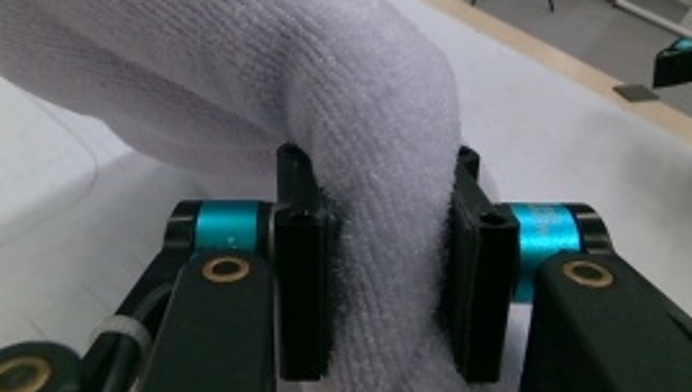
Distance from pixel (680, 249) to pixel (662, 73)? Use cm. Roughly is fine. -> 12cm
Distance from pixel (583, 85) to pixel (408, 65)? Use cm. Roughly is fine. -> 44cm
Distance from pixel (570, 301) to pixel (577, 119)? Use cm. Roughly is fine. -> 35cm
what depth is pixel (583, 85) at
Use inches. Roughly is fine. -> 19in
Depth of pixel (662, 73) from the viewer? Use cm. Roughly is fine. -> 35cm
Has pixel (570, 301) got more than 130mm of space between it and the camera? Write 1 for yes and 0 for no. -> 0
